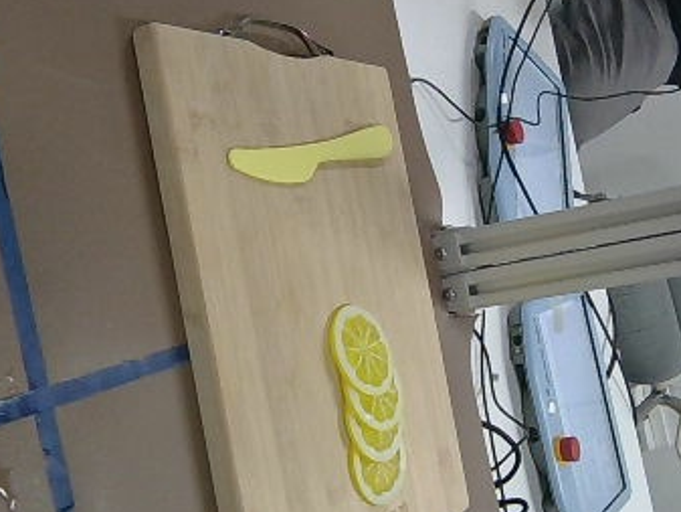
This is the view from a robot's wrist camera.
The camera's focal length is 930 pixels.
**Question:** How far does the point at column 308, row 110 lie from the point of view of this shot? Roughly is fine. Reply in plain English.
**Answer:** It's about 595 mm away.

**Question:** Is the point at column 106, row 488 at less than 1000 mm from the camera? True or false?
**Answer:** True.

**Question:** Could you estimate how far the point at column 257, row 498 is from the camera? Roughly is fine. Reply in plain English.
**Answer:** Its depth is about 497 mm.

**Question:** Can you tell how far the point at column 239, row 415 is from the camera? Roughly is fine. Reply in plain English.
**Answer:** Maybe 496 mm.

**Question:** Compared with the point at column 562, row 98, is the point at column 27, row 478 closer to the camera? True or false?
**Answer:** True.

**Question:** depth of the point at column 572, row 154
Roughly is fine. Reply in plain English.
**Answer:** The camera is 1281 mm from the point at column 572, row 154.

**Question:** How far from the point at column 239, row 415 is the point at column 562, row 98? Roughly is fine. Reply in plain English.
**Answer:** 903 mm

